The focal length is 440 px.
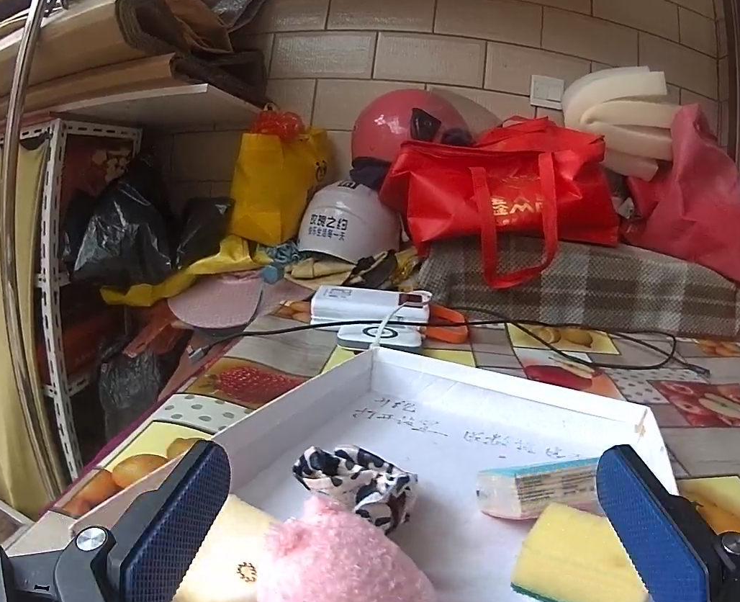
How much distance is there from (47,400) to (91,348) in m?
0.165

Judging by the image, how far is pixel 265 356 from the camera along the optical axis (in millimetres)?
443

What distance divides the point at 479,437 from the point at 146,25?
73.7 cm

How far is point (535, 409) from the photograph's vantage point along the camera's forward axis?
1.074 feet

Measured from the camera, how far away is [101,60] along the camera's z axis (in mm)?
558

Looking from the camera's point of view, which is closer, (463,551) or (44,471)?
(463,551)

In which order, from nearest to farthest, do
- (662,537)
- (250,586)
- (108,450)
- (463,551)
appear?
(662,537) → (250,586) → (463,551) → (108,450)

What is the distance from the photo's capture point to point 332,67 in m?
1.016

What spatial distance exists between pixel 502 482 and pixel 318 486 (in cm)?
9.7

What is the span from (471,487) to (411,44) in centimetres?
104.6

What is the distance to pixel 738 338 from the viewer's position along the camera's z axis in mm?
619

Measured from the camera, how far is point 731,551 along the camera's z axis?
5.2cm

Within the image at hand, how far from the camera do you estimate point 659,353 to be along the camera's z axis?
1.738 feet

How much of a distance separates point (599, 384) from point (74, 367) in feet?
3.313

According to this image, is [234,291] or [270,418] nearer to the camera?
[270,418]

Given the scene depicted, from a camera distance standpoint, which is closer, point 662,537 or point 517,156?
point 662,537

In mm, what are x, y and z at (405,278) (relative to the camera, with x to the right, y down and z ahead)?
(65, -42, 815)

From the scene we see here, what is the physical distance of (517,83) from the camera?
37.79 inches

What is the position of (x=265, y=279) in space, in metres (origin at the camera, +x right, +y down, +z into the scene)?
(-0.192, -0.040, 0.797)

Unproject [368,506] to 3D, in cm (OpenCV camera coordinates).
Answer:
(-0.2, 9.4, 18.8)

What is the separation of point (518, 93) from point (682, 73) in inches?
19.66

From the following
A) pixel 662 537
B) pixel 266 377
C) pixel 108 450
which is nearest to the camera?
pixel 662 537

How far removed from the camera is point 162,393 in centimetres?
81.0
